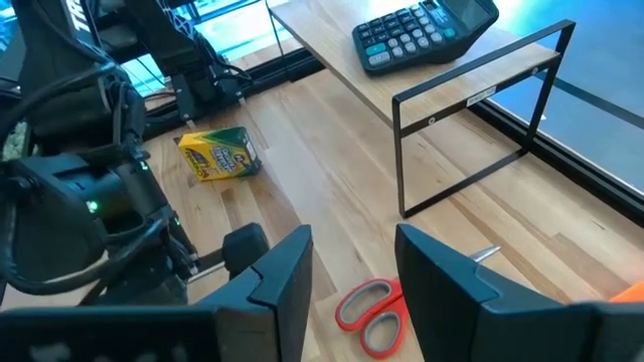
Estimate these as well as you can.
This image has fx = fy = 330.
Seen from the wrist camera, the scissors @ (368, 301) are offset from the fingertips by 3.0 centimetres to the right.
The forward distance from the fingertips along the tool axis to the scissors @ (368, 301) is 18.8 centimetres.
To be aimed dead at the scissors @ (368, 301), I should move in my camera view down.
